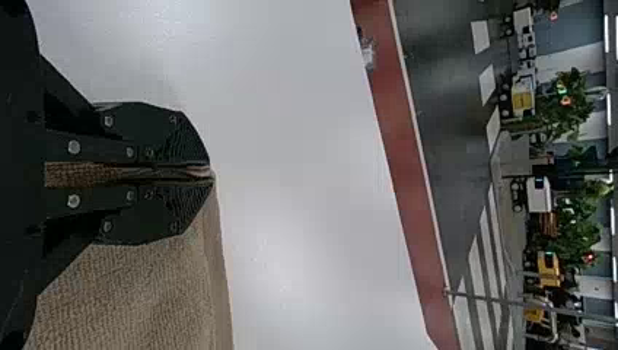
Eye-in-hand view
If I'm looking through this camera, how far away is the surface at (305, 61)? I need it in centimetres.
The surface at (305, 61) sits 28.5 cm from the camera.
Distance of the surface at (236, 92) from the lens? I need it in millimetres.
The surface at (236, 92) lies at roughly 228 mm from the camera.
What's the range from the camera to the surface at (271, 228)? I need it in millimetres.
Looking through the camera, the surface at (271, 228) is about 247 mm away.
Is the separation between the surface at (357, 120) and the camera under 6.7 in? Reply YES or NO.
NO
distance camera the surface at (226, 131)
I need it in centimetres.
The estimated depth of the surface at (226, 131) from the camera is 22.1 cm.
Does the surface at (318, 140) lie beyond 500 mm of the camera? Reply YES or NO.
NO
